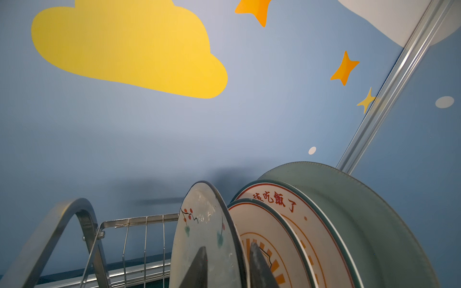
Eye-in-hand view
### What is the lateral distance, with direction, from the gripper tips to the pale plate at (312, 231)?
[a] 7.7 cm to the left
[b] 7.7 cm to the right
[b] 7.7 cm to the right

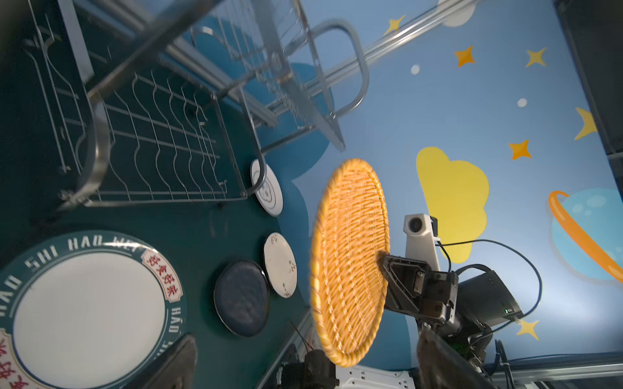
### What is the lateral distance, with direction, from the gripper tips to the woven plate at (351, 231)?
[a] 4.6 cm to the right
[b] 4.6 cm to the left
[a] 4.6 cm to the right

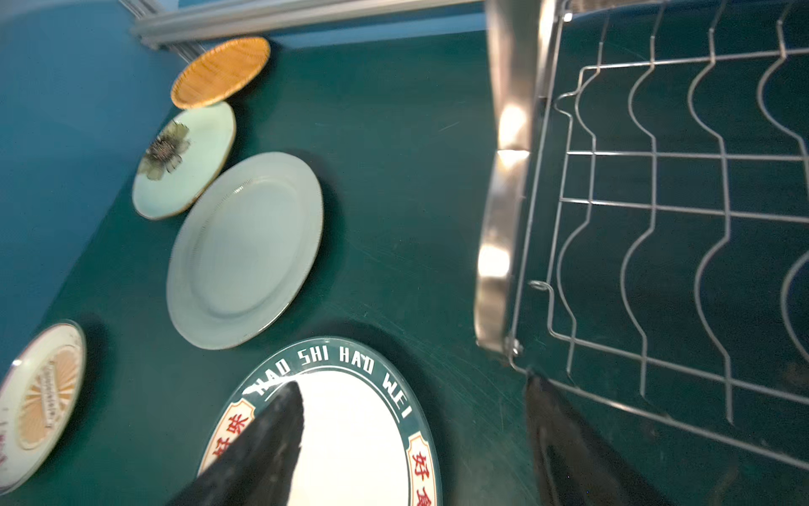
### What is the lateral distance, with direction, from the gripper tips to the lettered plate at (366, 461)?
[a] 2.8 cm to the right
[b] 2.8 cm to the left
[b] 2.8 cm to the left

